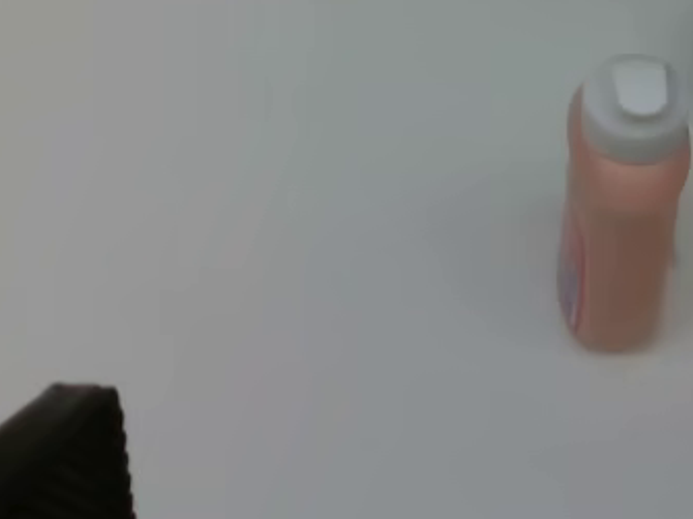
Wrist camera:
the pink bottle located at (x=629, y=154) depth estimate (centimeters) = 31.8
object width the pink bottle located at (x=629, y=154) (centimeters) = 3.1
